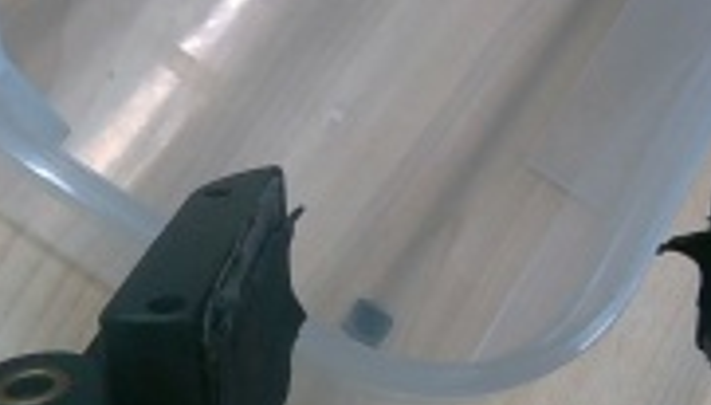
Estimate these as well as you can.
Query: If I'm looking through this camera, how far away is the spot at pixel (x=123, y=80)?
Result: Approx. 24 cm.
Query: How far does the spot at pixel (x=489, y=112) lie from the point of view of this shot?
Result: Approx. 25 cm.
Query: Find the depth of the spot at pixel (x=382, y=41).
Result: Approx. 26 cm.
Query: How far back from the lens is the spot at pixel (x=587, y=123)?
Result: Approx. 25 cm.
